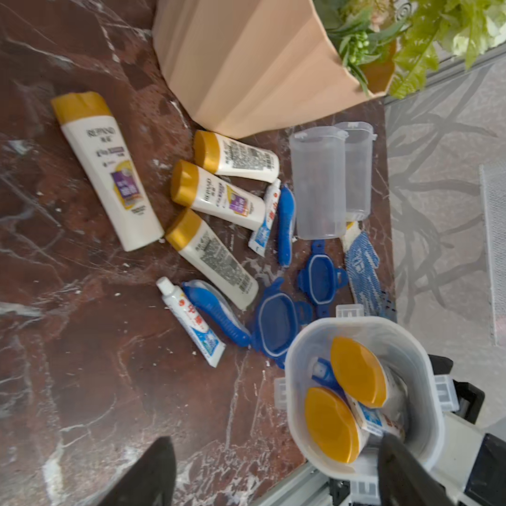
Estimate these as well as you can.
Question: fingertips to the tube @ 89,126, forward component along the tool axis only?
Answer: Around 8.1in

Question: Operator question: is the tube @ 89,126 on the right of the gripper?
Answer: No

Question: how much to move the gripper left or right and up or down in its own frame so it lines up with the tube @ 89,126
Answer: 5.7in to the left; 2.9in up

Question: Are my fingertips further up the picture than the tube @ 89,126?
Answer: No

